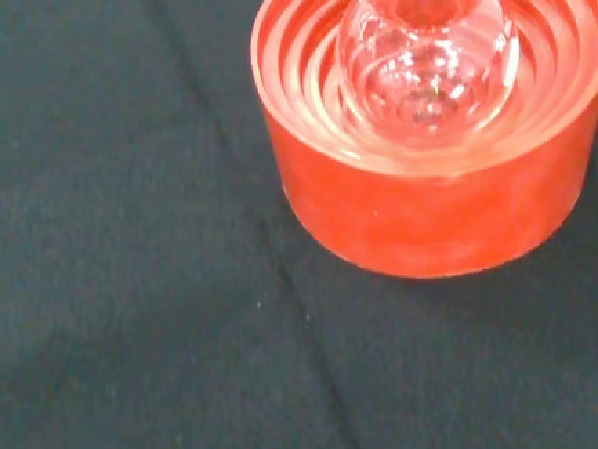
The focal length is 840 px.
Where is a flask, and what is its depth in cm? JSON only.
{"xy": [427, 40], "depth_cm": 21.4}
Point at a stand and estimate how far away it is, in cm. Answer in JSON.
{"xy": [432, 189], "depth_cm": 20.1}
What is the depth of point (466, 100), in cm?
22.5
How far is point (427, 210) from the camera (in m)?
0.209
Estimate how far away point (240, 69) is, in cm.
29.2
